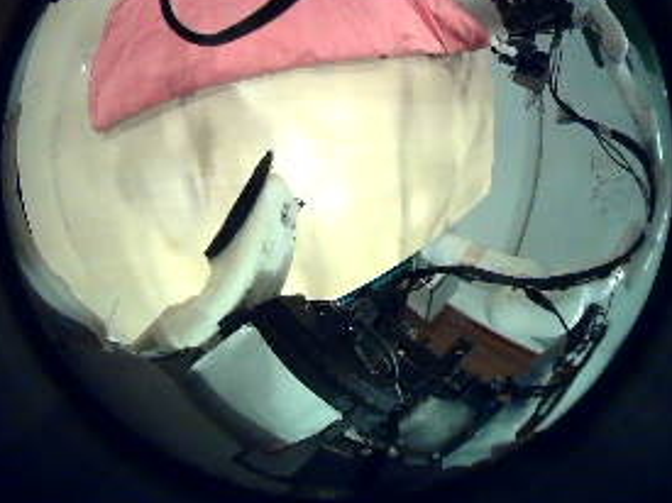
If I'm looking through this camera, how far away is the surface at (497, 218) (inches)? The camera is 37.4 inches from the surface at (497, 218).
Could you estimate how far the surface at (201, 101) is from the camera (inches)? Maybe 4.2 inches.
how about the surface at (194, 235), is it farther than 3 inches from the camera Yes
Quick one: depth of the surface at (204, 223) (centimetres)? Its depth is about 17.9 centimetres.
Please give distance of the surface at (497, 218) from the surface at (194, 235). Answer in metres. I'd say 1.396 metres.
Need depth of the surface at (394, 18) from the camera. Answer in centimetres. 10.0 centimetres, roughly.
